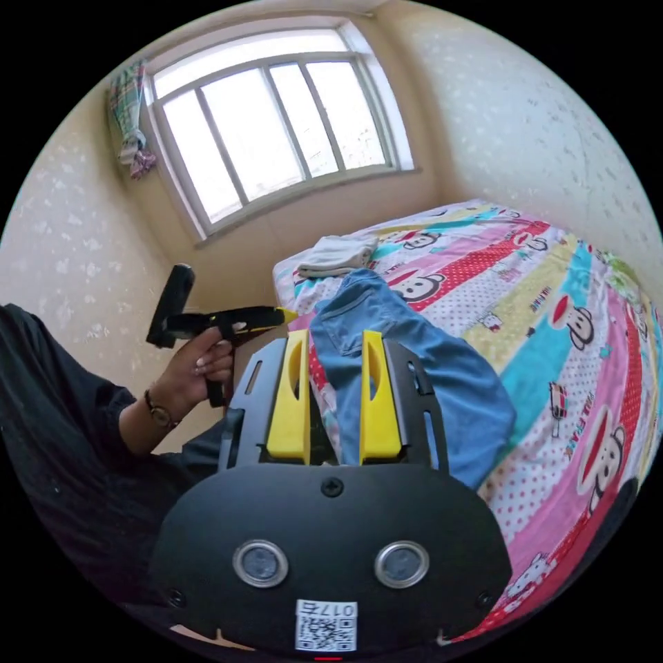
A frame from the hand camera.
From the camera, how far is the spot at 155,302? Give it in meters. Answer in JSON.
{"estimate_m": 0.879}
